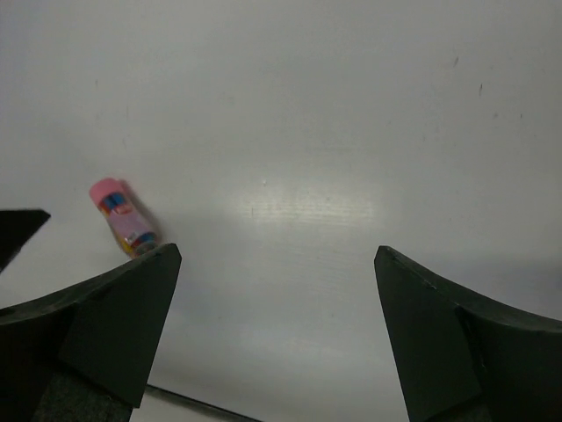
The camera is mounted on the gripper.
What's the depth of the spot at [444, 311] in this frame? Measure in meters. around 0.08 m
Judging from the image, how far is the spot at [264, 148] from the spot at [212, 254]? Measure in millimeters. around 148 mm
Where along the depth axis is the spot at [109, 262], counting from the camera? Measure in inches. around 20 in
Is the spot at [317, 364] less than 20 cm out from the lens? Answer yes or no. no
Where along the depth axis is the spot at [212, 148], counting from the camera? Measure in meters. around 0.44 m
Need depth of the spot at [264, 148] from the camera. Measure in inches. around 16 in
